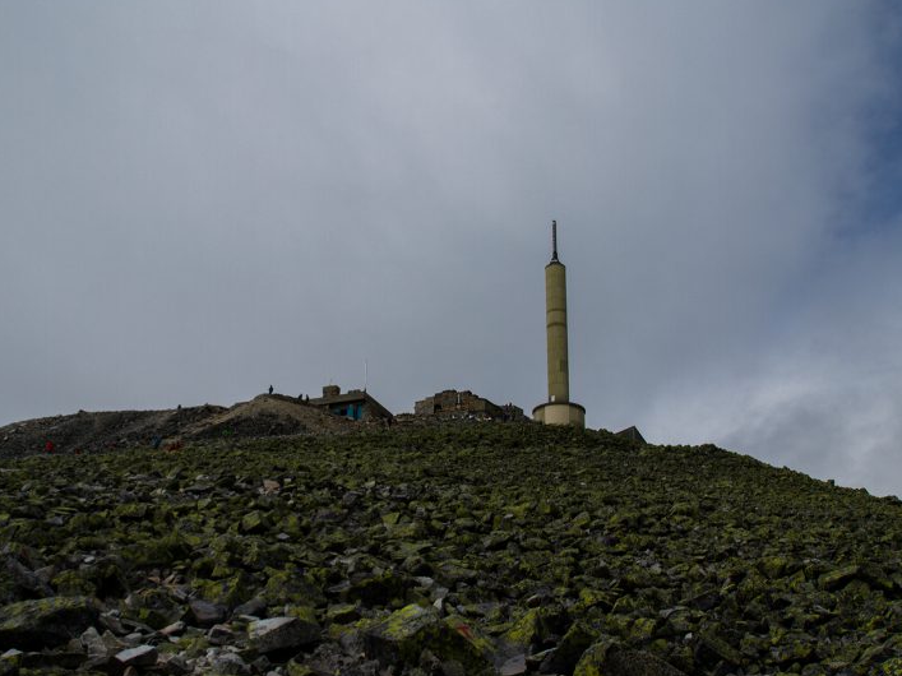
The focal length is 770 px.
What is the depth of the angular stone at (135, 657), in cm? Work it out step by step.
Opposite edges: (112, 656), (157, 656)
True span: about 37.2 cm
Apparent span = 157 - 112 = 45 px
Distance = focal length * true span / apparent span = 770 * 37.2 / 45 = 636.5 cm
